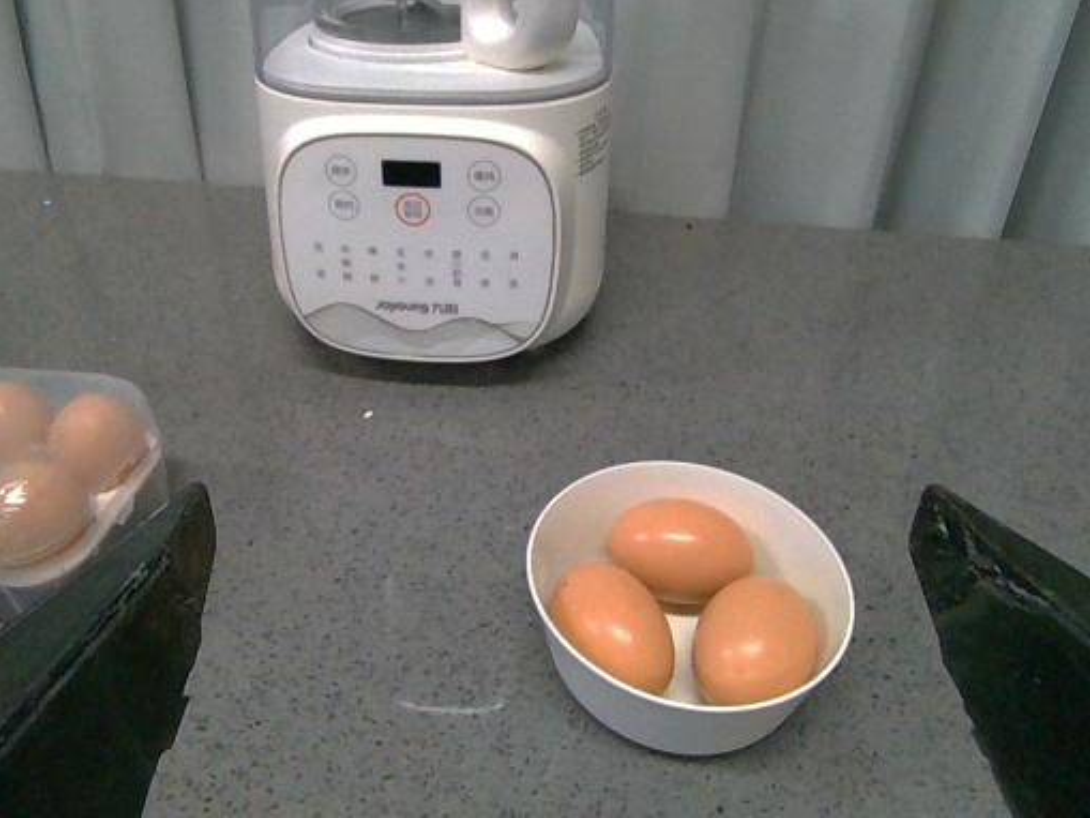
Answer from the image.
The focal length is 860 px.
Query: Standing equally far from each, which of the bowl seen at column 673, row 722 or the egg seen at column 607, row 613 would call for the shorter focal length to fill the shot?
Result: the bowl
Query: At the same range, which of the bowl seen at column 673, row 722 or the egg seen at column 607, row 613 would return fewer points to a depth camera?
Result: the egg
